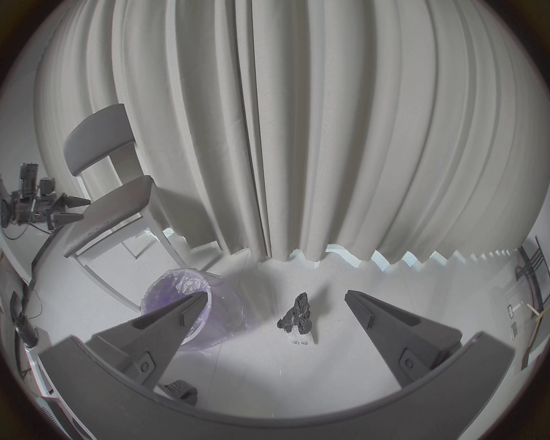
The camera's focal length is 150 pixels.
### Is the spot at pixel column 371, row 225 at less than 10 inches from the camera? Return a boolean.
False

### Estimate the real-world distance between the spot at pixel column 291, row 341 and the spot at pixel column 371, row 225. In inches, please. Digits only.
20.0

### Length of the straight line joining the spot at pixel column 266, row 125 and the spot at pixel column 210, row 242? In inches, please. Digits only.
27.7

